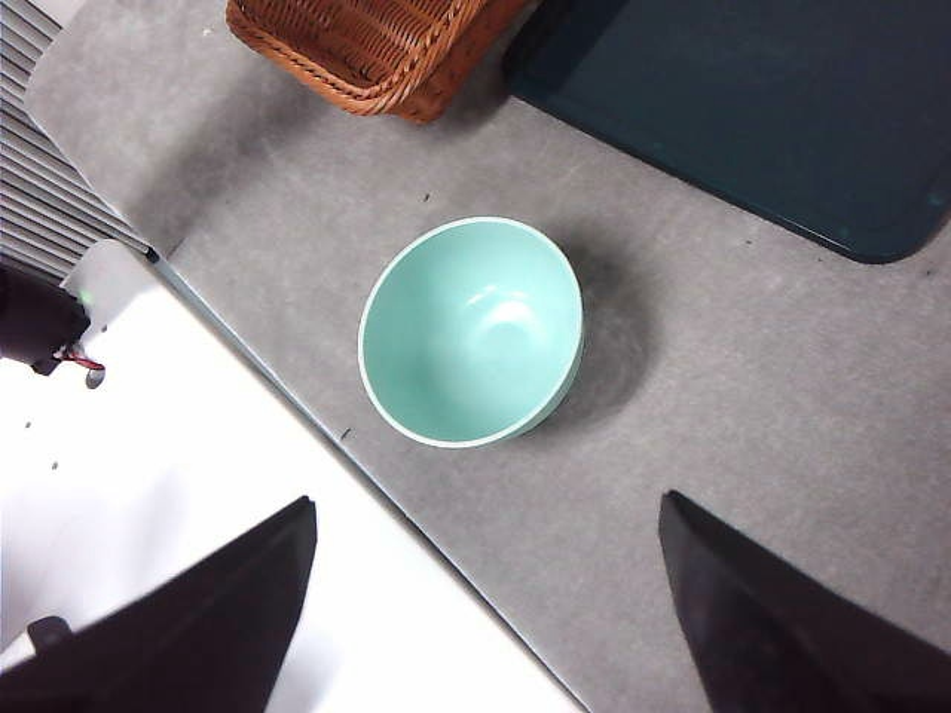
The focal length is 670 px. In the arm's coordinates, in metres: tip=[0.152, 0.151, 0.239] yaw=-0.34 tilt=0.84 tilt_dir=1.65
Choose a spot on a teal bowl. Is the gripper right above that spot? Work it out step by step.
Teal bowl: pixel (471, 331)
Spot straight below the gripper: (678, 580)
Error right in the image ≈ -0.101 m
Error up in the image ≈ 0.135 m
Image right, in the arm's axes = (cos(yaw), sin(yaw)) = (cos(-0.34), sin(-0.34)) = (0.943, -0.333)
Image up, in the arm's axes = (-sin(yaw), cos(yaw)) = (0.333, 0.943)
Move = error right × image right + error up × image up = -0.101 × (0.943, -0.333) + 0.135 × (0.333, 0.943) = (-0.050, 0.161) m
Target = tip + move = (0.152, 0.151) + (-0.050, 0.161) = (0.102, 0.312) m
Distance to move = √((-0.050)² + 0.161²) = 0.169 m
Lined up (within 0.02 m)? 0.169 ≥ 0.02, so no
